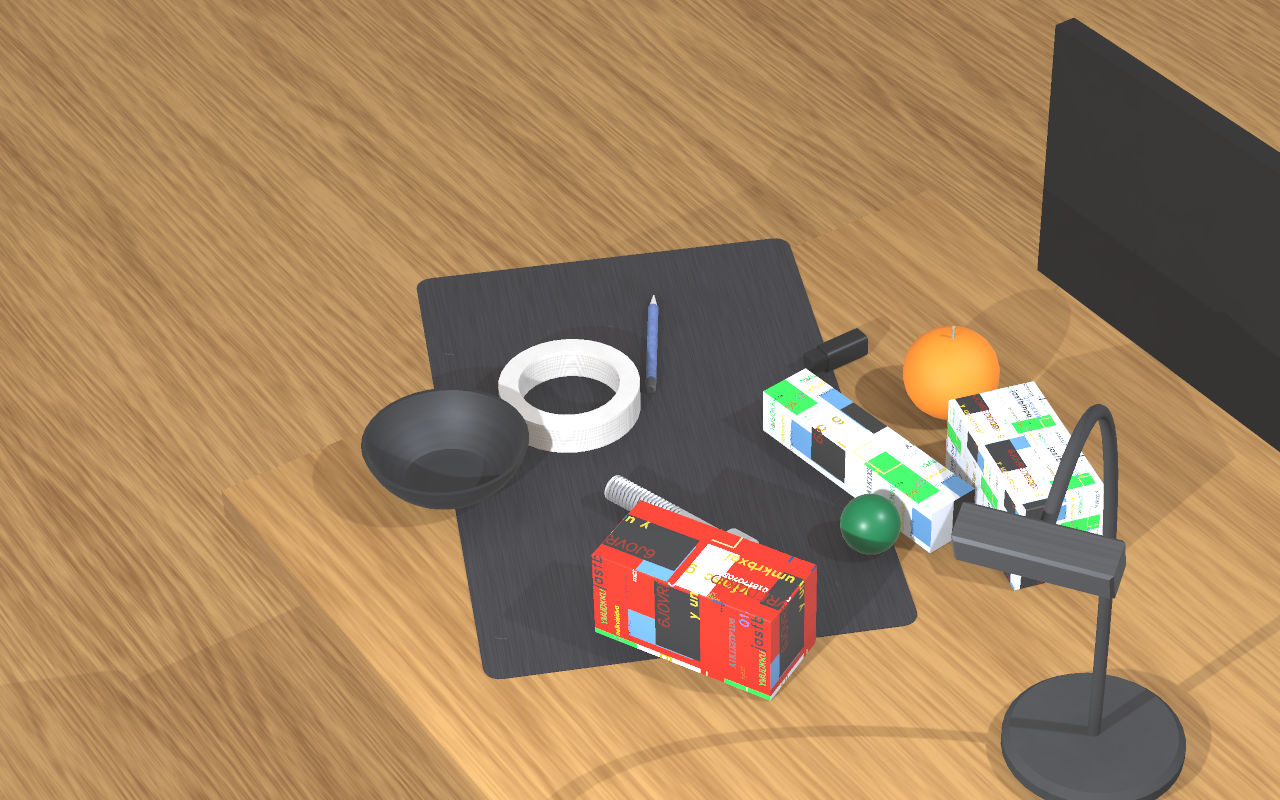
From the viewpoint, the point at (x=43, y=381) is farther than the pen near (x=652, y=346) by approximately 1.49 m.
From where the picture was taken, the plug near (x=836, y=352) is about 2.23 m away.
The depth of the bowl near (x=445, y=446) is 2.17 m.
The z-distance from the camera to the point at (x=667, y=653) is 2.00 m.
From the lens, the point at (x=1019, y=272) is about 2.33 m away.
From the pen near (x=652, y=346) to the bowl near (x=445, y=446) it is 0.19 m.
